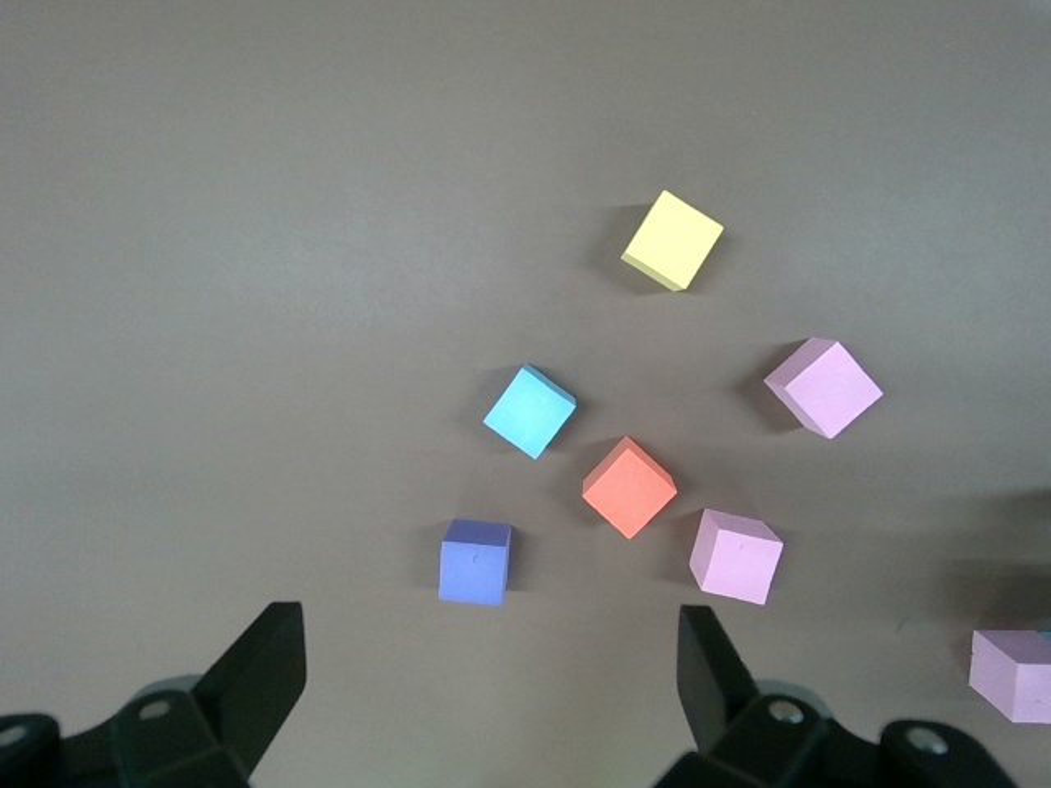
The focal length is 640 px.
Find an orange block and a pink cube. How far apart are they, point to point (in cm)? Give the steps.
Orange block: pixel (629, 488), depth ≈ 57.1 cm
Pink cube: pixel (818, 381), depth ≈ 54.8 cm
Difference across the image ≈ 18.6 cm
Depth difference = 57.1 − 54.8 = 2.3 cm
Total distance = √(difference across the image² + depth difference²) = √(18.6² + 2.3²) = 18.7 cm
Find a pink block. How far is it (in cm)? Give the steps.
Location: (1009, 657)
Opposite edges: (1009, 631), (1009, 718)
Span in the image = 718 − 631 = 87 px
Actual span ≈ 8.1 cm
Depth = focal length × actual span ÷ span in the image = 640 × 8.1 ÷ 87 = 59.6 cm
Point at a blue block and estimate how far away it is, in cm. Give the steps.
Location: (531, 411)
Opposite edges: (509, 441), (551, 383)
Span in the image = √((551 − 509)² + (441 − 383)²) = 72 px
Actual span ≈ 6.5 cm
Depth = focal length × actual span ÷ span in the image = 640 × 6.5 ÷ 72 = 57.8 cm
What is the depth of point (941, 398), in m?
0.604
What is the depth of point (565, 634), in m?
0.661
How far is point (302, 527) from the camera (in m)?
0.660
